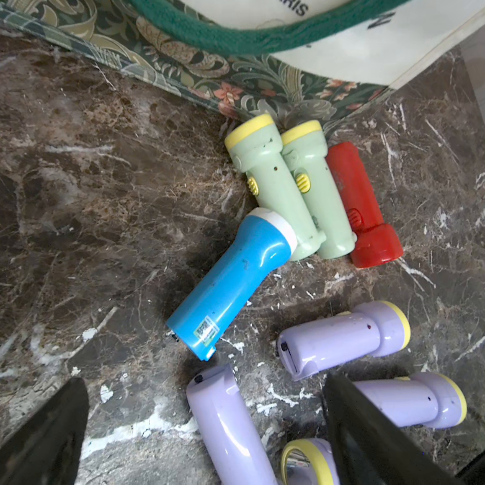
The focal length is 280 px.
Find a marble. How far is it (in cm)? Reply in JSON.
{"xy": [28, 197], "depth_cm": 19.6}
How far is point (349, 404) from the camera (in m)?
0.079
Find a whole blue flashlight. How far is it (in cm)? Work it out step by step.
Position in the image: (265, 241)
Edge pixels: (183, 342), (282, 218)
Span in the image = √((282 − 183)² + (342 − 218)²) = 159 px
True span ≈ 11.3 cm
Distance = focal length × true span ÷ span in the image = 280 × 11.3 ÷ 159 = 19.9 cm
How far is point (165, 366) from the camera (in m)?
0.211
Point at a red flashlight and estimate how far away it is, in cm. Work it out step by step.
Position in the image: (377, 248)
Edge pixels: (335, 145), (381, 264)
Span in the image = √((381 − 335)² + (264 − 145)²) = 128 px
True span ≈ 12.0 cm
Distance = focal length × true span ÷ span in the image = 280 × 12.0 ÷ 128 = 26.2 cm
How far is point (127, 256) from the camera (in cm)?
21.4
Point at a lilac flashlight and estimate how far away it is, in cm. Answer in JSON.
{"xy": [318, 344], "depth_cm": 22.6}
